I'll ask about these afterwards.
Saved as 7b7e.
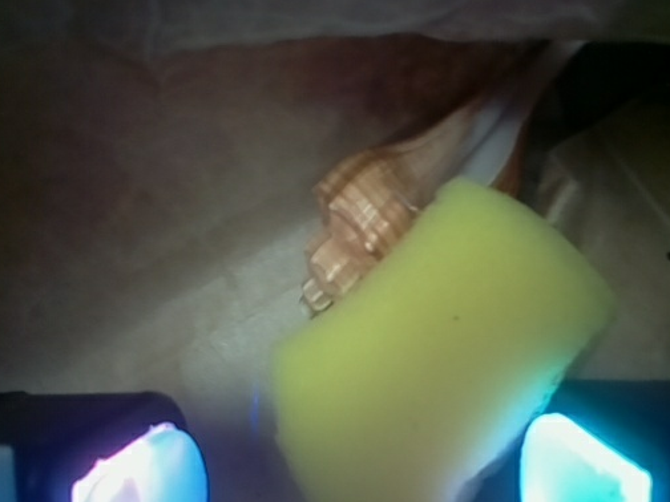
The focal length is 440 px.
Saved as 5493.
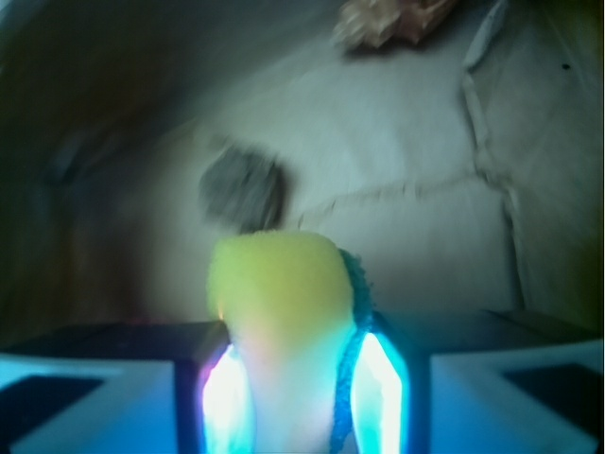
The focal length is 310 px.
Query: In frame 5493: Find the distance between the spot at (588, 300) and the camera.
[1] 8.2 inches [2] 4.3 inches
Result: 2
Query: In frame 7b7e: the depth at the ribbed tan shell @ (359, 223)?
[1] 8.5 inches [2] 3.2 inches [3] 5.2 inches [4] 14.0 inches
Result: 2
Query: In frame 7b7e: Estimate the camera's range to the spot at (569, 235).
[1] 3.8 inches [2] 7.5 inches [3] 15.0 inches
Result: 1
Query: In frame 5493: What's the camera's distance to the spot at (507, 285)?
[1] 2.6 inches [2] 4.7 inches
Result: 2
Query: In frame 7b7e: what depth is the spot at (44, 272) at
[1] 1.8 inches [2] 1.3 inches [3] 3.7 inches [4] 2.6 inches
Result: 3
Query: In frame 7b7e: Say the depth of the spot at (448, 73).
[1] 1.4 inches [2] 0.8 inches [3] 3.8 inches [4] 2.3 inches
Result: 3
